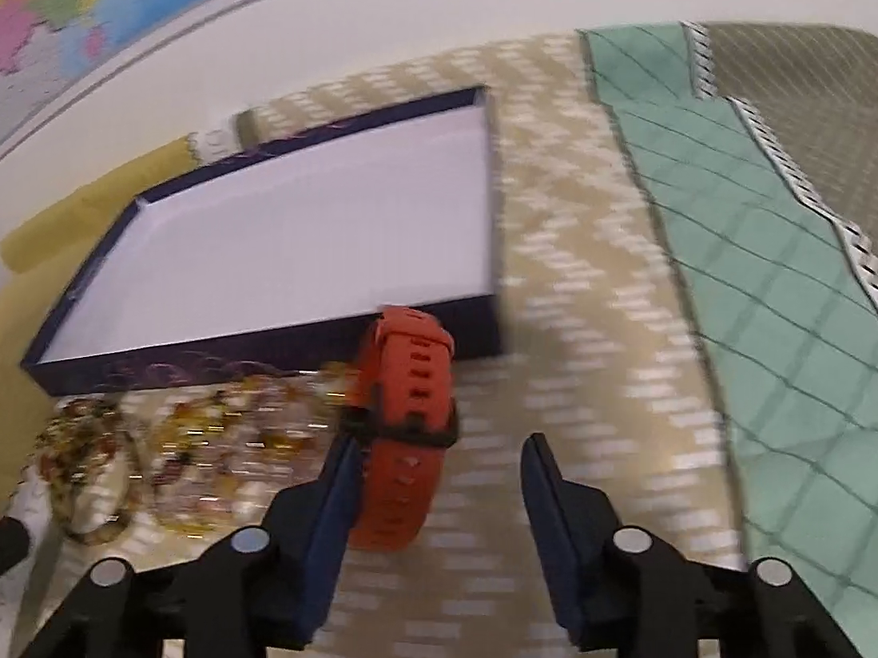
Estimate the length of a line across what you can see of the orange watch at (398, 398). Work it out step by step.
Real size ~ 6.5 cm
Endpoints: (393, 307), (407, 545)
Size in pixels = sqrt((407 - 393)**2 + (545 - 307)**2) = 238 px
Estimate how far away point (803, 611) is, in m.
0.05
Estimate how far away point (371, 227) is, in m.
0.26
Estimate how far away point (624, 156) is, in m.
0.25
